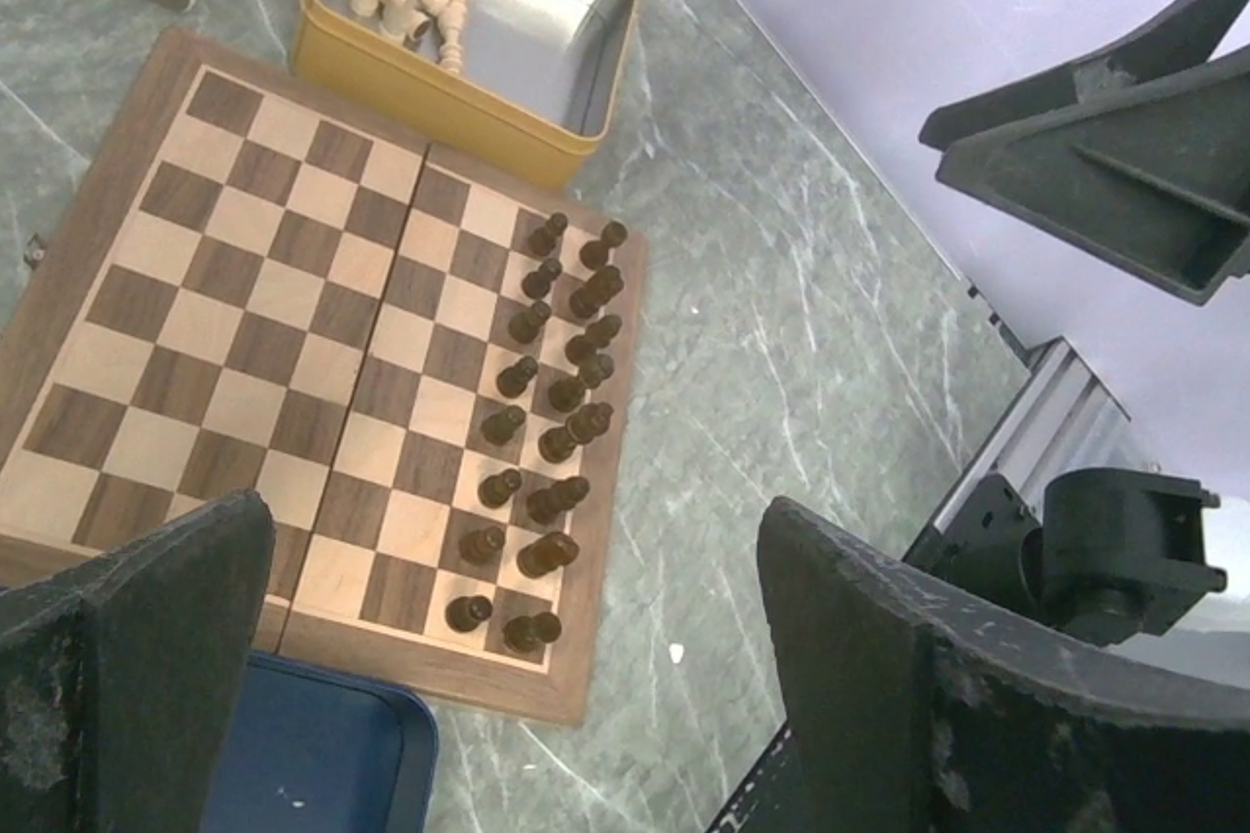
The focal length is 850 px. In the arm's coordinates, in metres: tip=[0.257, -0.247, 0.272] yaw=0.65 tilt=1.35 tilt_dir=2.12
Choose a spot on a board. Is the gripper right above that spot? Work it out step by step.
Board: at (257, 343)
Going straight down, the gripper lands at: (294, 666)
Offset right in the picture ≈ -0.034 m
Offset up in the picture ≈ 0.143 m
Picture right, in the arm's axes = (cos(yaw), sin(yaw)) = (cos(0.65), sin(0.65)) = (0.796, 0.605)
Picture up, in the arm's axes = (-sin(yaw), cos(yaw)) = (-0.605, 0.796)
Move = offset right × picture right + offset up × picture up = -0.034 × (0.796, 0.605) + 0.143 × (-0.605, 0.796) = (-0.114, 0.093) m
Target = tip + move = (0.257, -0.247) + (-0.114, 0.093) = (0.143, -0.154) m
Length of the move = √((-0.114)² + 0.093²) = 0.147 m
Lined up (within 0.02 m)? 0.147 ≥ 0.02, so no
